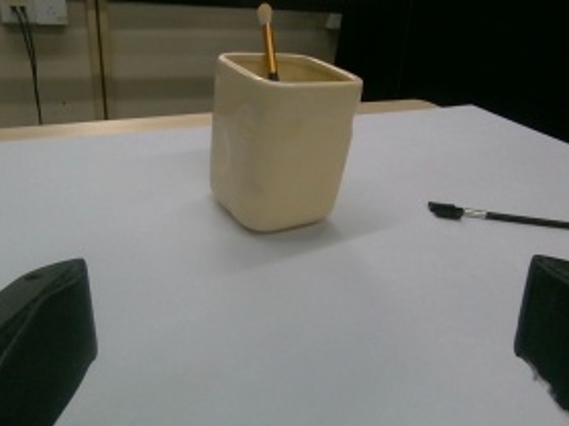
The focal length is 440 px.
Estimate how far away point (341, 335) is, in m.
0.248
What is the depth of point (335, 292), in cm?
27.8
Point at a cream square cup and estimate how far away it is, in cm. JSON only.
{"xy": [284, 119], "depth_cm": 27.0}
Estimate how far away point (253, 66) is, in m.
0.325
